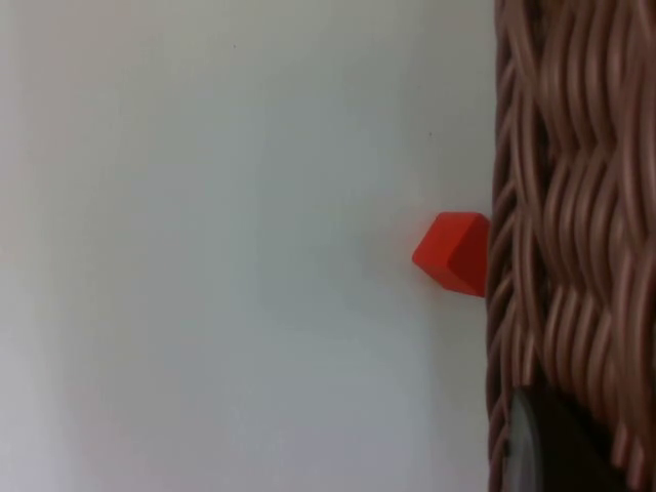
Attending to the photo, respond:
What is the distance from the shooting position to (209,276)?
275 millimetres

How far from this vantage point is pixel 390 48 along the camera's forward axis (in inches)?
12.05

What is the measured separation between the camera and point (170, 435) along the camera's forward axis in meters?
0.27

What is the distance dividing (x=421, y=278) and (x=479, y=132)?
83mm

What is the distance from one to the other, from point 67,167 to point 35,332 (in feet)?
0.22

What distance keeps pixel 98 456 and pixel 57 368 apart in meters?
0.04

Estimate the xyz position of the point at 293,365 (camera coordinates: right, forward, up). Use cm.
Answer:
(-1.8, 29.3, -5.0)

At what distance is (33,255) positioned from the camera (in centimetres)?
24.7

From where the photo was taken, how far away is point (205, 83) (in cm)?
27.1

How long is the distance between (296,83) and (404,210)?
0.266ft

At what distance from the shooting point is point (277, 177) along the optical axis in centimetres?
28.6

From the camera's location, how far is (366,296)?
1.008ft

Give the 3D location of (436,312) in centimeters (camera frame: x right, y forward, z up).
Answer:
(5.4, 32.4, -2.8)

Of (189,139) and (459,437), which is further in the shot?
(459,437)

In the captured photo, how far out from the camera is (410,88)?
31.2cm

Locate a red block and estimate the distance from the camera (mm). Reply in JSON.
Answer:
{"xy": [452, 252], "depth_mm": 294}

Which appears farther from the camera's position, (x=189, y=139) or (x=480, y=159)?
(x=480, y=159)

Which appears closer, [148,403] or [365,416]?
[148,403]
